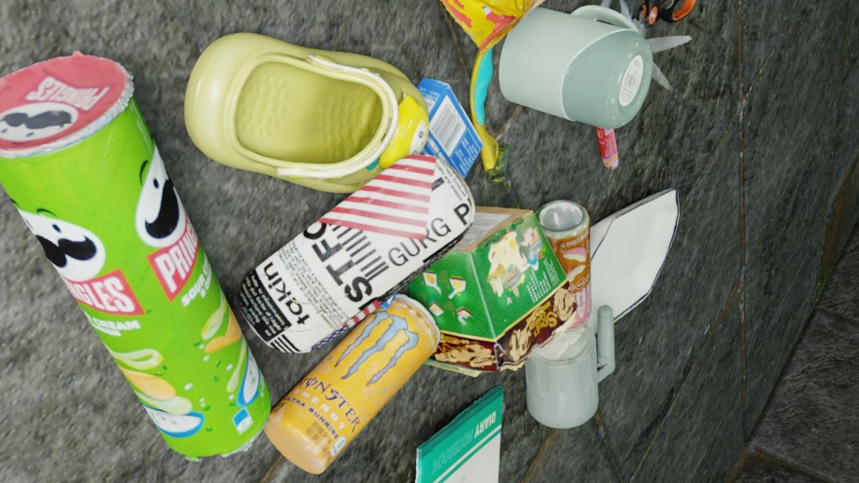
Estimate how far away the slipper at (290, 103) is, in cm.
53.9
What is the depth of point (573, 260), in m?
0.904
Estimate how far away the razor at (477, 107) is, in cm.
72.2
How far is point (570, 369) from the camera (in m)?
0.968
